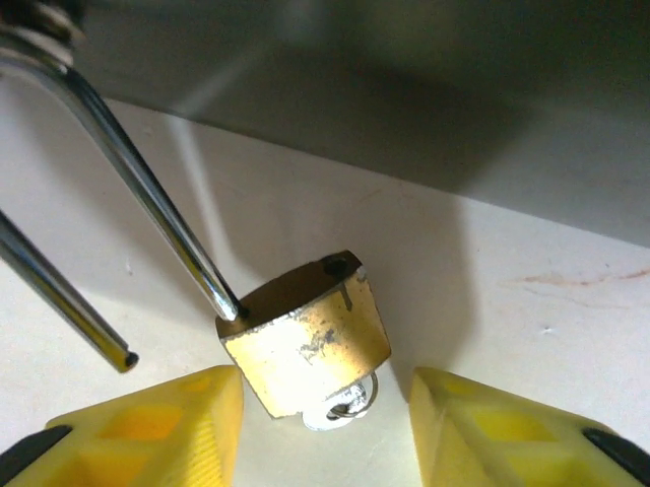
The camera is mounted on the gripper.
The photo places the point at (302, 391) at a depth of 3.0 inches.
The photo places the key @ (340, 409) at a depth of 3.5 inches.
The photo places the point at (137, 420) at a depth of 2.8 inches.
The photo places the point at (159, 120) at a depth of 4.0 inches.
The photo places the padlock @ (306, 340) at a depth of 2.9 inches.
